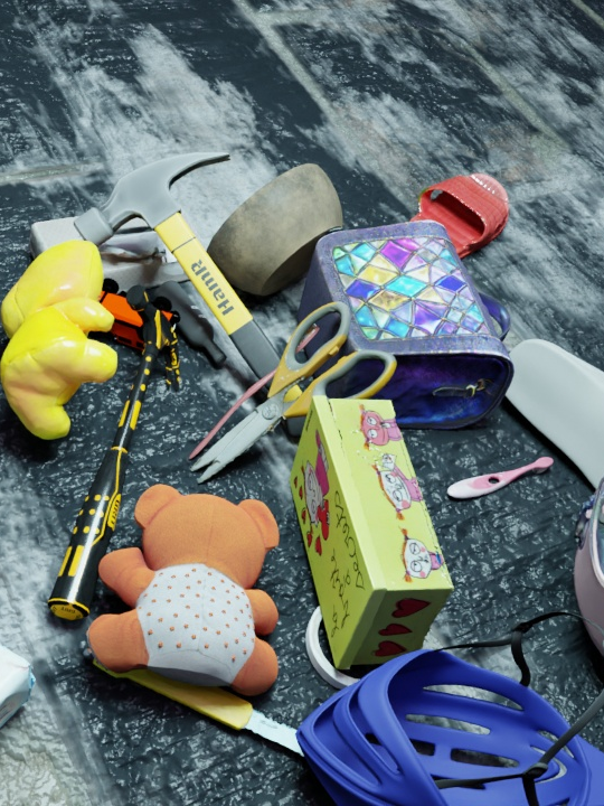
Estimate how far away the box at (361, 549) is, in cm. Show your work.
Opposite edges: (324, 396), (388, 660)
Actual size ≈ 24.1 cm
Size in pixels = √((388 - 324)² + (660 - 396)²) = 272 px
Focal length ≈ 1030 px
Depth = focal length × actual size / size in pixels = 1030 × 24.1 / 272 = 91.3 cm
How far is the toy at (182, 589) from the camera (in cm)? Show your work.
Opposite edges: (172, 487), (173, 679)
Actual size ≈ 16.2 cm
Size in pixels = √((173 - 172)² + (679 - 487)²) = 192 px
Depth = focal length × actual size / size in pixels = 1030 × 16.2 / 192 = 86.9 cm
